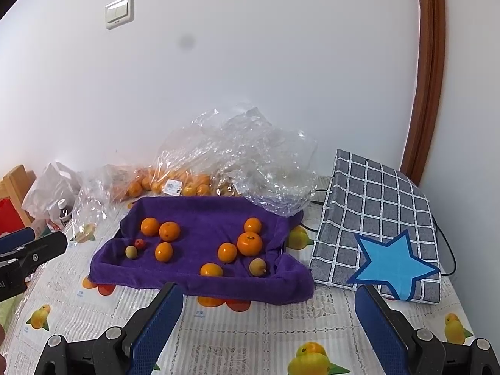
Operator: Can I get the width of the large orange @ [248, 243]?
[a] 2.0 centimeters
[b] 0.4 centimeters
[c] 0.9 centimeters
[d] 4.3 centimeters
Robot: [d]
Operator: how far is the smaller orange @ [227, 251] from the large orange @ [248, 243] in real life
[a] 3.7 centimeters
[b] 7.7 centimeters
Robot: [a]
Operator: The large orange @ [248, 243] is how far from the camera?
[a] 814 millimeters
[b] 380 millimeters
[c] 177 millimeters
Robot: [b]
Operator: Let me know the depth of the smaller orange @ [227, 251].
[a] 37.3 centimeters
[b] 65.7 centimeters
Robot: [a]
